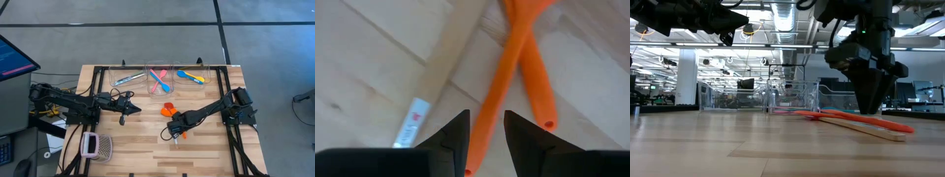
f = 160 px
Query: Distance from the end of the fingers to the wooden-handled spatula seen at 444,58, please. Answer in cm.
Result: 5.4 cm
